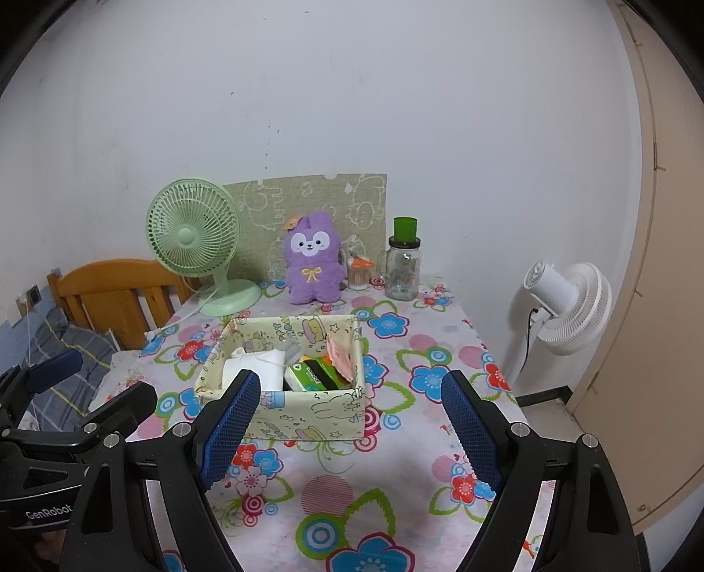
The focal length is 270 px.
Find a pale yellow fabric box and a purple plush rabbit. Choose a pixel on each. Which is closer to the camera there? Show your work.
Pale yellow fabric box: pixel (287, 416), depth ≈ 27.4 cm
Purple plush rabbit: pixel (311, 245), depth ≈ 61.1 cm
Compare the depths: 27.4 < 61.1
Closer to the camera: pale yellow fabric box
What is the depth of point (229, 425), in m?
0.081
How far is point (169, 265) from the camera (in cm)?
49.5
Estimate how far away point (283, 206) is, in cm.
65.6
